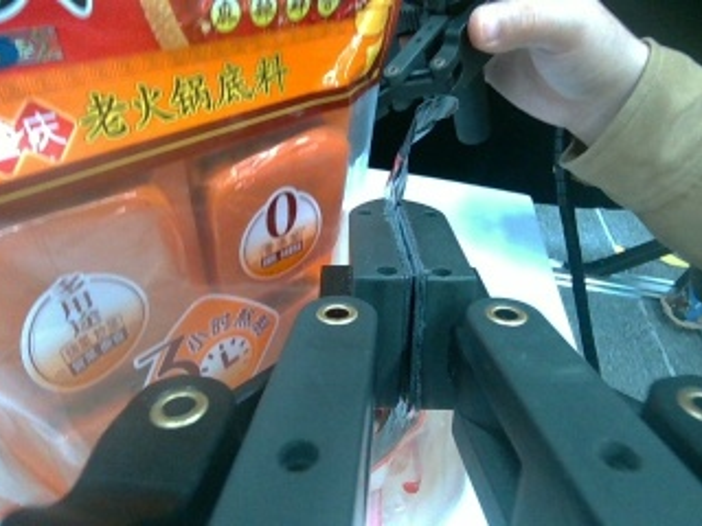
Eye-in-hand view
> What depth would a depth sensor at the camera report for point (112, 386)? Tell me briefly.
Depth: 149 millimetres.
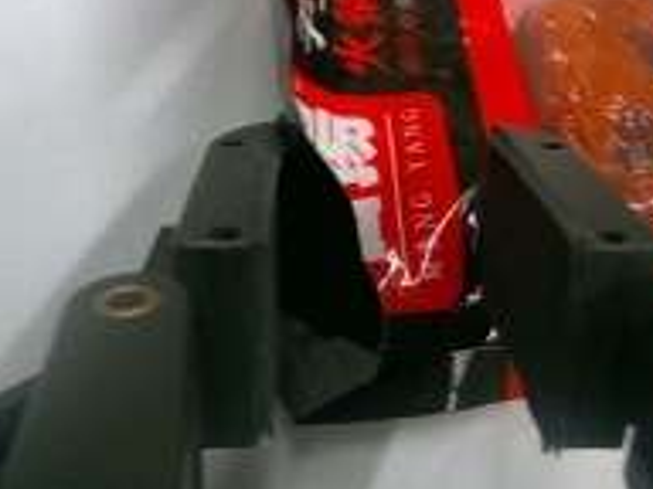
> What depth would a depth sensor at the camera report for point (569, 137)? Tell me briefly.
Depth: 109 millimetres.
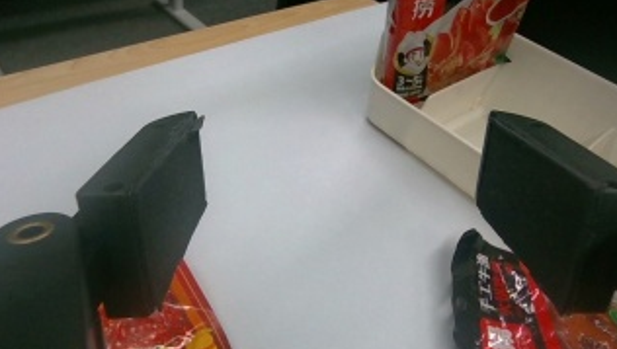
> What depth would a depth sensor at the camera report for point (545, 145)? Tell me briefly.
Depth: 86 millimetres.
